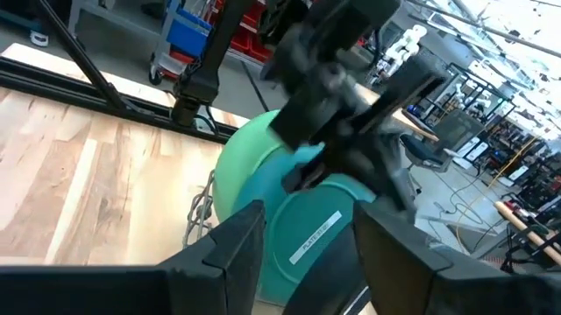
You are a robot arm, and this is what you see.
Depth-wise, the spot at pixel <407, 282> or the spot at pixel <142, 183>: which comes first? the spot at pixel <407, 282>
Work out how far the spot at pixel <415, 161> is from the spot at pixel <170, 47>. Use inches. 110.1 inches
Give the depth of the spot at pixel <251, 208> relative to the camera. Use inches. 3.7 inches
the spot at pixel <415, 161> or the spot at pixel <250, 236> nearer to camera the spot at pixel <250, 236>
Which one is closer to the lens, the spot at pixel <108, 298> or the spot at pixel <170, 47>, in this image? the spot at pixel <108, 298>
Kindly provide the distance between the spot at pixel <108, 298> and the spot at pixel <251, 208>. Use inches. 2.4 inches
